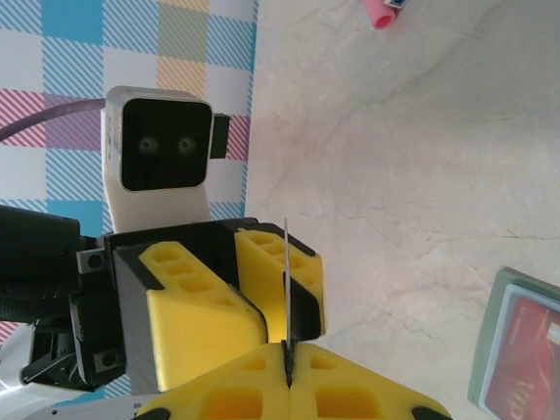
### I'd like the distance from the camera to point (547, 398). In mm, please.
223 millimetres.

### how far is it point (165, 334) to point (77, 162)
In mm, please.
640 millimetres.

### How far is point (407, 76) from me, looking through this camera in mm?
346 millimetres.

